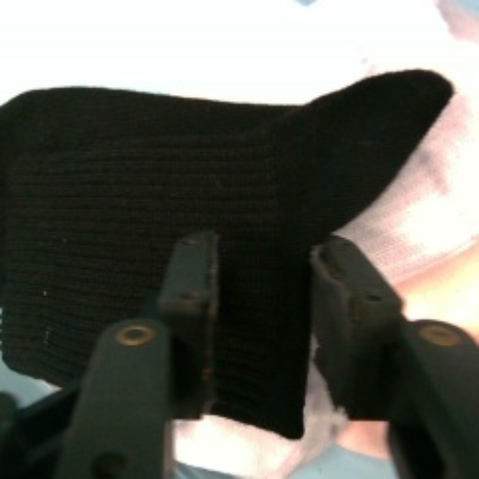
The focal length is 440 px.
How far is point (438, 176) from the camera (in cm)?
10.5
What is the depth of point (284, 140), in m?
0.091
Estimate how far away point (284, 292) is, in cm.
9.2
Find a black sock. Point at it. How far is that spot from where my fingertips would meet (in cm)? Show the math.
Where the fingertips would meet: at (257, 264), depth ≈ 11.2 cm
Black sock: at (268, 184), depth ≈ 9.2 cm
Forward = object depth - fingertip depth = 9.2 - 11.2 = -2.0 cm
Right of the fingertips ≈ 0.1 cm
Down from the fingertips ≈ -1.8 cm
Total distance = √(forward² + right² + down²) = √((-2.0)² + 0.1² + (-1.8)²) = 2.7 cm
